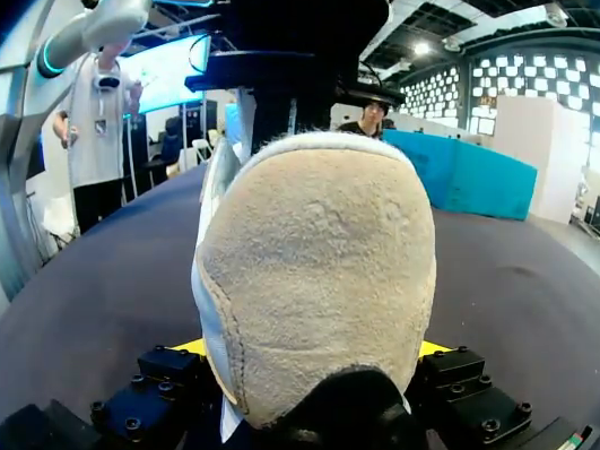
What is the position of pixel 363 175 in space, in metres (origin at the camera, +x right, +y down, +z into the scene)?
(0.014, -0.011, 0.051)

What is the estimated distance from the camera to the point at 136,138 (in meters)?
2.222

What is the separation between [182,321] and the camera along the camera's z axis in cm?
14.5

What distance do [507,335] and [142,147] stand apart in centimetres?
329.4

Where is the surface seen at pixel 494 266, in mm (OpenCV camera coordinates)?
(234, 43, 213)

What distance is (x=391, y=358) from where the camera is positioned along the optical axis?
52mm

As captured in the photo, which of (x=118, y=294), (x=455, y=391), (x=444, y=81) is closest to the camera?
(x=455, y=391)

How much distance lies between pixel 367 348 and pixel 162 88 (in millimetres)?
2321

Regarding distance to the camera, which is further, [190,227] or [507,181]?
[507,181]

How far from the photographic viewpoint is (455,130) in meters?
4.823

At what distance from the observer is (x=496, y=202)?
378 mm

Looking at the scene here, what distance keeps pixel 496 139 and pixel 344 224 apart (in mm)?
6513

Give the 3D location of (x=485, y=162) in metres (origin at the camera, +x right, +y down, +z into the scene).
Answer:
(0.351, -0.133, 0.344)

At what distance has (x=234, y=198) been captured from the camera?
0.178 ft

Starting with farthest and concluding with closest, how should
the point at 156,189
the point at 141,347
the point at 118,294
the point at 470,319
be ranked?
the point at 156,189 > the point at 118,294 > the point at 470,319 > the point at 141,347

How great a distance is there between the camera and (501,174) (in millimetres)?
353

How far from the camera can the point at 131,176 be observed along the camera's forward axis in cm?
211.9

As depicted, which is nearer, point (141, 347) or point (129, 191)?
point (141, 347)

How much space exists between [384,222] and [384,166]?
13mm

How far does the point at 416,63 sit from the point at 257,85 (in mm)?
7551

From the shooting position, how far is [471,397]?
0.139ft

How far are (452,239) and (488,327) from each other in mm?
168

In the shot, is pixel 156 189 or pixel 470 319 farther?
pixel 156 189
